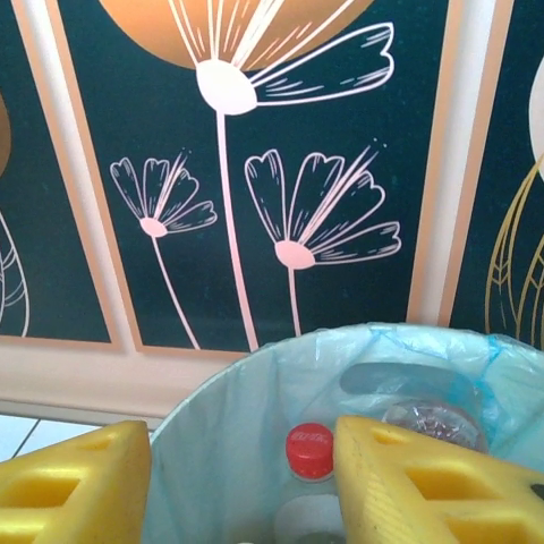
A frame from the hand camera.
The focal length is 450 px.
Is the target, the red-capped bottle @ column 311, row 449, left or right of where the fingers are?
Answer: right
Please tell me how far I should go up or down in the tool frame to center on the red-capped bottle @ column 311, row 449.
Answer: 13.5 cm down
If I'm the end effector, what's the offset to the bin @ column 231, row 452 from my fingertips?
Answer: 0.2 cm left, 13.3 cm down, 11.7 cm forward
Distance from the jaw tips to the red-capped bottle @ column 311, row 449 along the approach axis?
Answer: 12.1 cm
